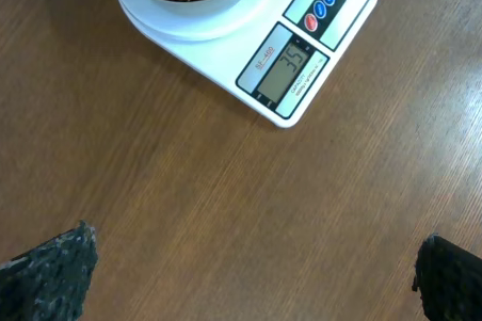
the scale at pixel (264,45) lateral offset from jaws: right 0.3 centimeters
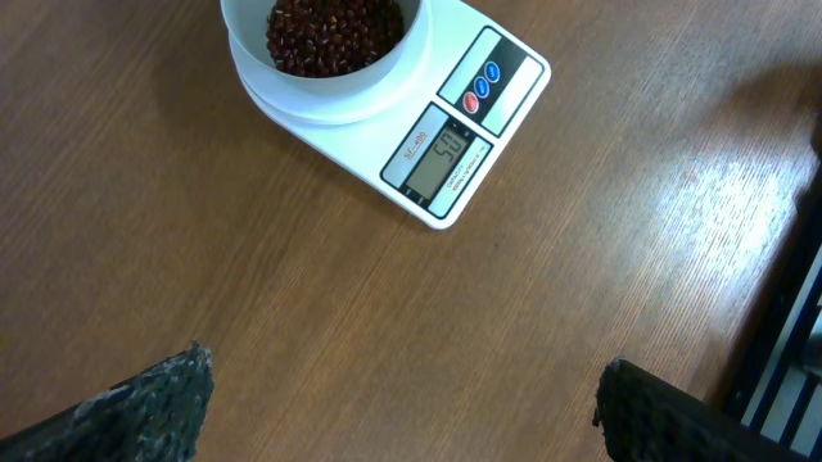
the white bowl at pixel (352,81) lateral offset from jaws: left 3.4 centimeters
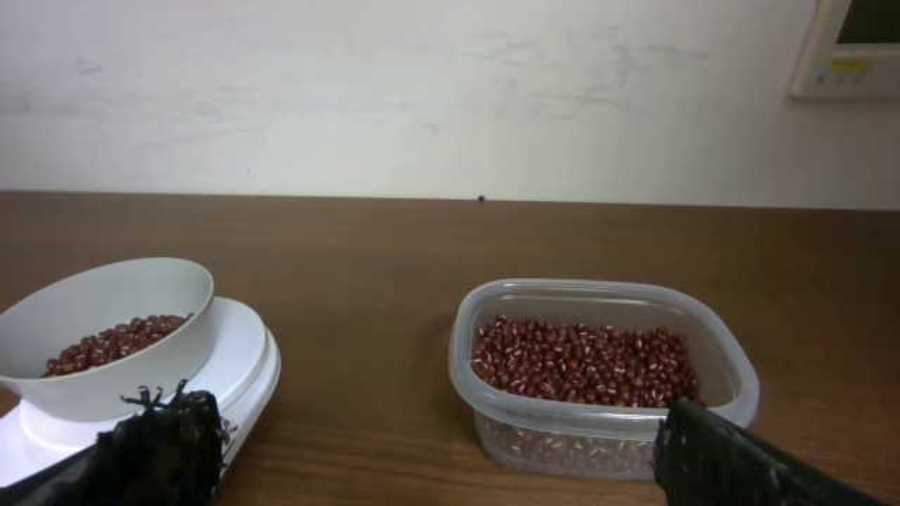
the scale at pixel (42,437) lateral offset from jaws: left 23.0 centimeters
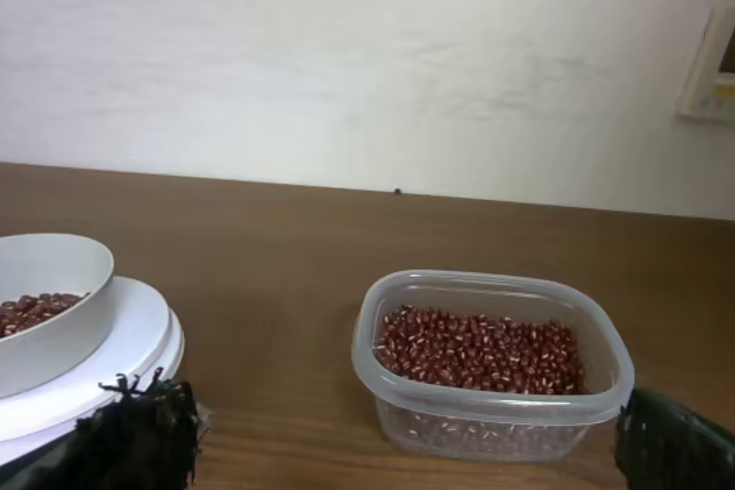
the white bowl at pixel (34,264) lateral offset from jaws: left 26.2 centimeters
